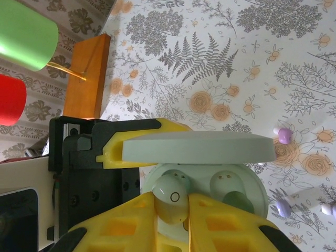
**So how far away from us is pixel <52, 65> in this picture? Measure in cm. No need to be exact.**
44 centimeters.

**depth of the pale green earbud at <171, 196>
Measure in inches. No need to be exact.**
3 inches.

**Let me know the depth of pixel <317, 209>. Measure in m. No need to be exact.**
0.25 meters.

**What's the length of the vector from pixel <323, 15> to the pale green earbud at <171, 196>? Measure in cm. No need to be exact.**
35 centimeters.

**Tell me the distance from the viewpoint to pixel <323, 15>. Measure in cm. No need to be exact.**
29 centimeters.

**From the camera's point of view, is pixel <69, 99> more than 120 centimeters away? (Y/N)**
N.

